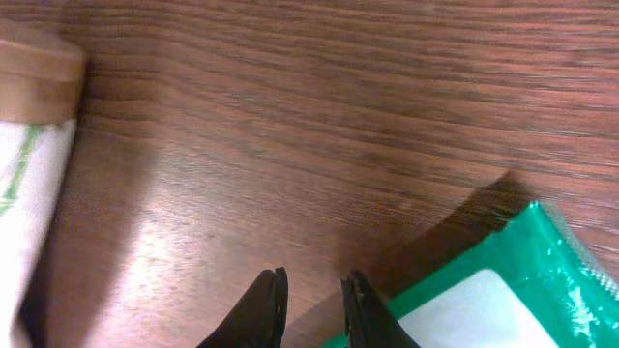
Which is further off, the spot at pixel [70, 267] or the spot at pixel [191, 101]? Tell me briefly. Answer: My answer is the spot at pixel [70, 267].
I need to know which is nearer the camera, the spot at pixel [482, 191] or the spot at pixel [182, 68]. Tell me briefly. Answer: The spot at pixel [482, 191] is closer.
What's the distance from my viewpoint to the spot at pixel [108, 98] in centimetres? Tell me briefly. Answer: 13.4 centimetres, roughly.
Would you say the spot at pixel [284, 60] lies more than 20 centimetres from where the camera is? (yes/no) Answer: no
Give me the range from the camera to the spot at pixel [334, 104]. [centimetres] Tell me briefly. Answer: The camera is 10.3 centimetres from the spot at pixel [334, 104].
